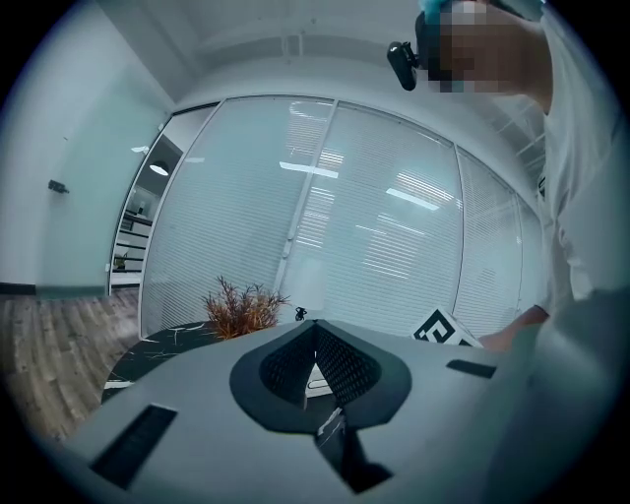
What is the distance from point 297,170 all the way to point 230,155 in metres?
0.516

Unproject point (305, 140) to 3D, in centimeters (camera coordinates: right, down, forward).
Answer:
(-5.4, -72.3, 84.1)

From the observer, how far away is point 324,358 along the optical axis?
94mm

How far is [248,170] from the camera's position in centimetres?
82.4

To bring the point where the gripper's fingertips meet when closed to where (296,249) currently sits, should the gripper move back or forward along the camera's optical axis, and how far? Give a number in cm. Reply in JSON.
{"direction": "forward", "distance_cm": 65.8}

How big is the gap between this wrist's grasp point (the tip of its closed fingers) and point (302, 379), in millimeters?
49

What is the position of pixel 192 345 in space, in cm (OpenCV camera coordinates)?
(-39.2, 30.5, 35.1)

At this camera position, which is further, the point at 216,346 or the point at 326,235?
the point at 326,235

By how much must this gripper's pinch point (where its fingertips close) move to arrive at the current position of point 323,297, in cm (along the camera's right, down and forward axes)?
(2.7, 12.5, 43.4)

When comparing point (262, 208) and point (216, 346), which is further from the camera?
point (262, 208)

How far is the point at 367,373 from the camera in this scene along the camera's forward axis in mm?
57

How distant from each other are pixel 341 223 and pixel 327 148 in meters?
0.518

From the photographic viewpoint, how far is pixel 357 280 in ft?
2.449

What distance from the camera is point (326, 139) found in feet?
2.771

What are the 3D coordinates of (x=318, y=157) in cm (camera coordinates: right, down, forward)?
(2.7, -56.5, 81.9)

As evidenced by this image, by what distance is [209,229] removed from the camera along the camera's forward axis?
788mm

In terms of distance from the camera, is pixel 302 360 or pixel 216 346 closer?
pixel 216 346

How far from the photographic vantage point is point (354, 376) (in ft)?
0.211

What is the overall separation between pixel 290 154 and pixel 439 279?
3.916 ft

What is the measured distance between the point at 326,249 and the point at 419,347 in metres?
0.709

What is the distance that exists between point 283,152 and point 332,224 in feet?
1.883

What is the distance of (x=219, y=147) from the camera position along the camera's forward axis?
0.860 metres

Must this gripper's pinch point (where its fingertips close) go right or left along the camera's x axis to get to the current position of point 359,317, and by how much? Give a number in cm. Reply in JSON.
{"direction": "right", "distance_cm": 23.3}

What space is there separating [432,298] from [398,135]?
115.1 centimetres

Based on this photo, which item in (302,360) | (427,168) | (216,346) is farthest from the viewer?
(427,168)

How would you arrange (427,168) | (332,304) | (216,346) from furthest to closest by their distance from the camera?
(427,168)
(332,304)
(216,346)

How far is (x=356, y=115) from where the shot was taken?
2.869 feet
